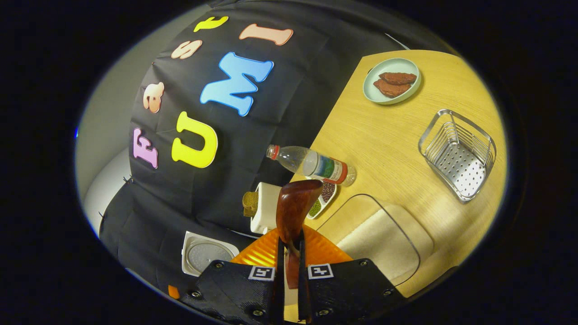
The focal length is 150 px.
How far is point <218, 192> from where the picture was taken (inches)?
31.5 in

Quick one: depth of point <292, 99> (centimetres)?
58.8 cm

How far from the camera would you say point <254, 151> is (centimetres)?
70.4 cm

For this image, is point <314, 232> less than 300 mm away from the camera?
yes

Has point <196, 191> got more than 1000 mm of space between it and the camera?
no

